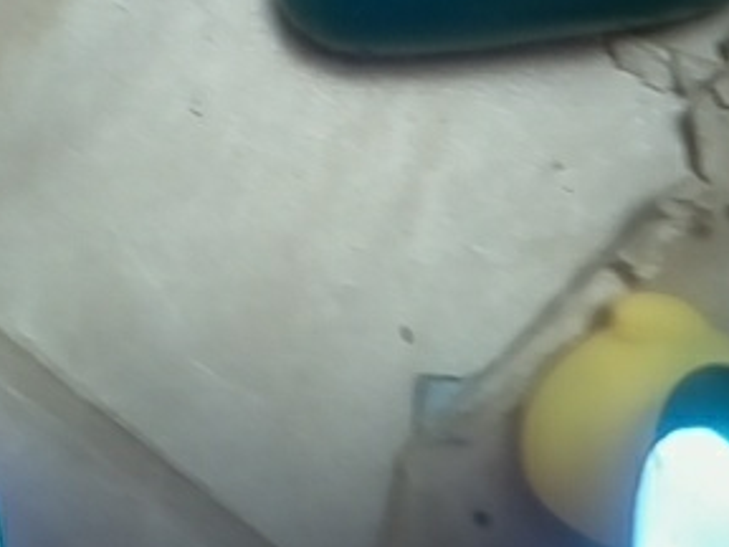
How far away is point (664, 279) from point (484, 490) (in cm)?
3.8

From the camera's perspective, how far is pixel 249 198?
0.116 meters

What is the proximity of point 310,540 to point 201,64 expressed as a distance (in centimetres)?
6.7

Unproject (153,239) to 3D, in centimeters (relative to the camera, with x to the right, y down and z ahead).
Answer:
(-2.9, -0.4, 11.5)

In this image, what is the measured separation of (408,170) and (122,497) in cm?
6.0

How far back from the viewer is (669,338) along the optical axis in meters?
0.109

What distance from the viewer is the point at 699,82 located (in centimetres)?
12.2

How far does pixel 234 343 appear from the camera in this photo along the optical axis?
0.116m

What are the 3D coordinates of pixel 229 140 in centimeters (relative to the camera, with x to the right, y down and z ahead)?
(-1.9, -1.8, 11.6)

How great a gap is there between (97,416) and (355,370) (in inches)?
1.41

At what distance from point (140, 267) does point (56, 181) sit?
0.056 feet

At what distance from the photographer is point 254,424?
0.116m

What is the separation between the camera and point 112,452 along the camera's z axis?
0.114 m

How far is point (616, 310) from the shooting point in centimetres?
11.2

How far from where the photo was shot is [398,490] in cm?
11.7

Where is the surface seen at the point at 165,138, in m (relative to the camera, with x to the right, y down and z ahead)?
(-0.028, -0.019, 0.115)

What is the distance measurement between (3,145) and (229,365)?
4.4 centimetres

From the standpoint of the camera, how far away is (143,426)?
0.114 m
